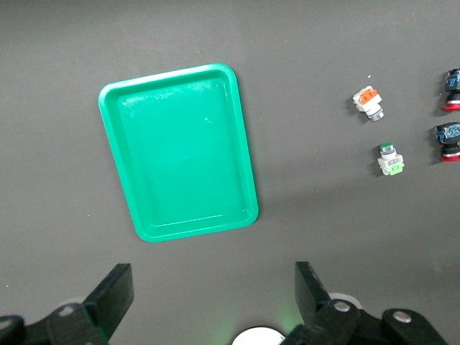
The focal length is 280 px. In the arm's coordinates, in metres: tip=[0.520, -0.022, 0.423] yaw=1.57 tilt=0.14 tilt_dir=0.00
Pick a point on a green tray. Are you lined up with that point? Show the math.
Green tray: pixel (180, 151)
Spot straight below the gripper: (226, 159)
Error right in the picture ~ -0.097 m
Error up in the picture ~ 0.019 m
Picture right, in the arm's axes = (cos(yaw), sin(yaw)) = (cos(1.57), sin(1.57)) = (0.001, 1.000)
Picture up, in the arm's axes = (-sin(yaw), cos(yaw)) = (-1.000, 0.001)
Move = error right * picture right + error up * picture up = -0.097 * (0.001, 1.000) + 0.019 * (-1.000, 0.001) = (-0.019, -0.097) m
New position = tip + move = (0.520, -0.022) + (-0.019, -0.097) = (0.501, -0.119) m
Distance to move = sqrt((-0.019)**2 + (-0.097)**2) = 0.099 m
Lined up (within 0.02 m)? 0.099 >= 0.02, so no
